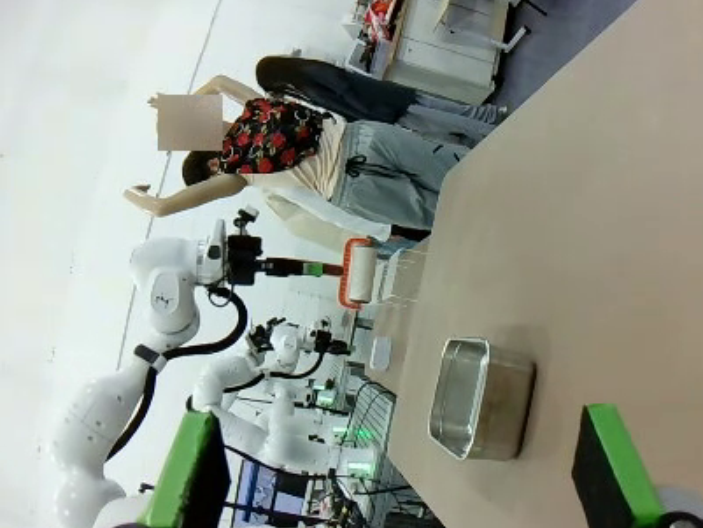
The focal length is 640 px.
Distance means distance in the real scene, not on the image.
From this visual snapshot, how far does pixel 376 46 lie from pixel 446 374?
153.99 inches

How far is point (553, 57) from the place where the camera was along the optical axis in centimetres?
310.3

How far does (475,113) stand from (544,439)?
4296 mm

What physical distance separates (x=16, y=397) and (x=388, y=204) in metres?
3.371

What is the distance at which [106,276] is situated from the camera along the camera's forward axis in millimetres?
4187

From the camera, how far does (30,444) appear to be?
13.117 ft

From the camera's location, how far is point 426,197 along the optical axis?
79.35 inches

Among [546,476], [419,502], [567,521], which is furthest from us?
[419,502]

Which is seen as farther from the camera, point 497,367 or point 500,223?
point 500,223

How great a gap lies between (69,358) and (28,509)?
117.8 cm

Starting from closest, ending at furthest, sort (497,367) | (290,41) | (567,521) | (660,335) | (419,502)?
(660,335) < (567,521) < (497,367) < (419,502) < (290,41)

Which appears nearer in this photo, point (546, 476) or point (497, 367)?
point (546, 476)

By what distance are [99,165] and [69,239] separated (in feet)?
1.802

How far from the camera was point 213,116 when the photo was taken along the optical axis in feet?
6.830

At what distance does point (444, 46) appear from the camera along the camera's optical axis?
4091 millimetres

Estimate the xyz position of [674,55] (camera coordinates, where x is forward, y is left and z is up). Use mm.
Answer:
(465, -268, 177)

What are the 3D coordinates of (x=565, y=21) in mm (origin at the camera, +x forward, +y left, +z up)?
(3001, -1093, 1263)

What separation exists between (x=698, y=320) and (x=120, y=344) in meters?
4.273

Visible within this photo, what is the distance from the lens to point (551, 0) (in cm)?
328.2

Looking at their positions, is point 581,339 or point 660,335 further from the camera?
point 581,339

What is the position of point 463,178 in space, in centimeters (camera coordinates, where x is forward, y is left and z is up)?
(111.7, -20.0, 15.4)

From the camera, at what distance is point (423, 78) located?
4290 mm

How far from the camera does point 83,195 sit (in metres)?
4.152
